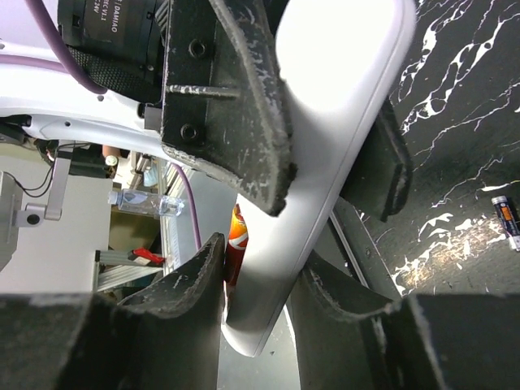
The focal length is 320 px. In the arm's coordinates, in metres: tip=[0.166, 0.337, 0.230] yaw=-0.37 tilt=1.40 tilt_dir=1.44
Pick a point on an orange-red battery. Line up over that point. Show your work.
Orange-red battery: pixel (237, 241)
Spot straight below the gripper: (471, 278)
Offset right in the picture ≈ 0.022 m, after correcting for the viewing angle (in raw pixels, the point is left of the landing spot)
Offset up in the picture ≈ -0.010 m, after correcting for the viewing angle (in raw pixels, the point is above the landing spot)
Picture right, in the arm's axes = (cos(yaw), sin(yaw)) = (cos(-0.37), sin(-0.37)) = (0.932, -0.362)
Picture up, in the arm's axes = (-sin(yaw), cos(yaw)) = (0.362, 0.932)
Move = offset right · picture right + offset up · picture up = 0.022 · (0.932, -0.362) + (-0.010) · (0.362, 0.932) = (0.017, -0.017) m
Goal = tip + move = (0.166, 0.337) + (0.017, -0.017) = (0.183, 0.320) m
Distance to move = √(0.017² + (-0.017)²) = 0.024 m
Lined up before the move (within 0.02 m)? 0.024 ≥ 0.02, so no
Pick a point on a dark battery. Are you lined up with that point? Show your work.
Dark battery: pixel (504, 210)
Spot straight below the gripper: (471, 278)
Offset right in the picture ≈ 0.039 m
Offset up in the picture ≈ 0.045 m
Picture right, in the arm's axes = (cos(yaw), sin(yaw)) = (cos(-0.37), sin(-0.37)) = (0.932, -0.362)
Picture up, in the arm's axes = (-sin(yaw), cos(yaw)) = (0.362, 0.932)
Move = offset right · picture right + offset up · picture up = 0.039 · (0.932, -0.362) + 0.045 · (0.362, 0.932) = (0.053, 0.028) m
Goal = tip + move = (0.166, 0.337) + (0.053, 0.028) = (0.219, 0.365) m
Distance to move = √(0.053² + 0.028²) = 0.060 m
Lined up (within 0.02 m)? 0.060 ≥ 0.02, so no
